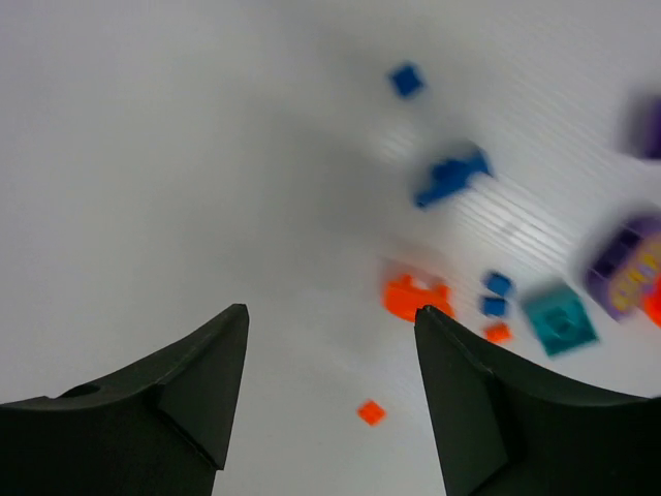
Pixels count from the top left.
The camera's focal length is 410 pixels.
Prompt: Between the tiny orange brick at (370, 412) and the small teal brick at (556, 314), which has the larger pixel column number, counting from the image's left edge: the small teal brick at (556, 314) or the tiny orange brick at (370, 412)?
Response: The small teal brick

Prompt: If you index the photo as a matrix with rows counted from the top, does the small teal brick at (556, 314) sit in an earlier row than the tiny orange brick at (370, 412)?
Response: Yes

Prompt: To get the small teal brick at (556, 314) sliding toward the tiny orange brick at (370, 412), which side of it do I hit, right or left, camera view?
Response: Right

